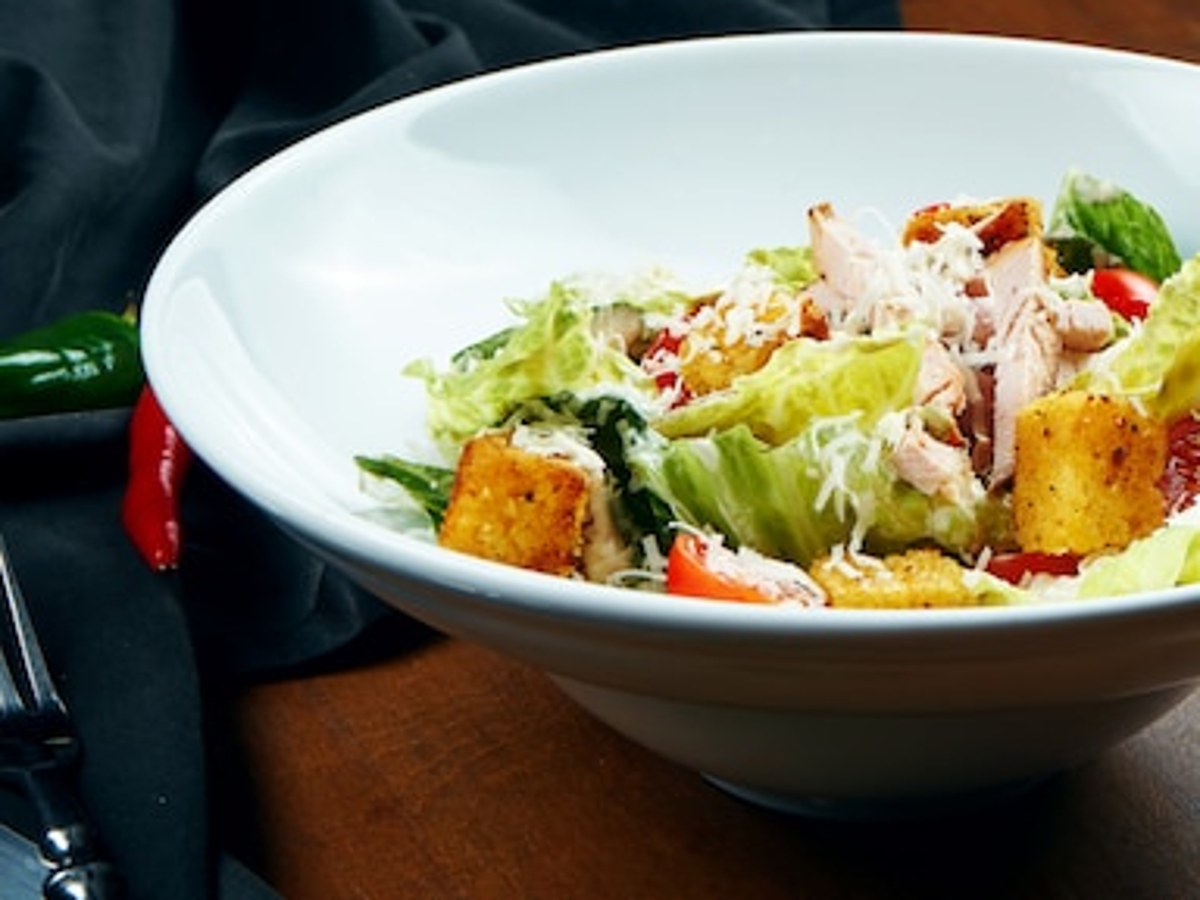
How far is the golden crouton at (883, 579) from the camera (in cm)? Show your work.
Edge pixels: (809, 573), (971, 573)
Actual size ~ 2.6 cm
Size in the image = 971 - 809 = 162 px
Focal length ~ 3810 px
Depth = focal length * actual size / size in the image = 3810 * 2.6 / 162 = 61.1 cm
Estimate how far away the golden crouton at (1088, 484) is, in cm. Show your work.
Edge pixels: (1082, 390), (1082, 559)
Actual size ~ 2.8 cm
Size in the image = 559 - 390 = 169 px
Depth = focal length * actual size / size in the image = 3810 * 2.8 / 169 = 63.1 cm
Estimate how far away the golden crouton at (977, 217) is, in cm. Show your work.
Edge pixels: (902, 234), (1043, 225)
Actual size ~ 2.7 cm
Size in the image = sqrt((1043 - 902)**2 + (234 - 225)**2) = 141 px
Depth = focal length * actual size / size in the image = 3810 * 2.7 / 141 = 73.0 cm
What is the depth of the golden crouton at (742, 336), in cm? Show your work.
Edge pixels: (677, 370), (812, 298)
Actual size ~ 2.7 cm
Size in the image = sqrt((812 - 677)**2 + (370 - 298)**2) = 153 px
Depth = focal length * actual size / size in the image = 3810 * 2.7 / 153 = 67.2 cm
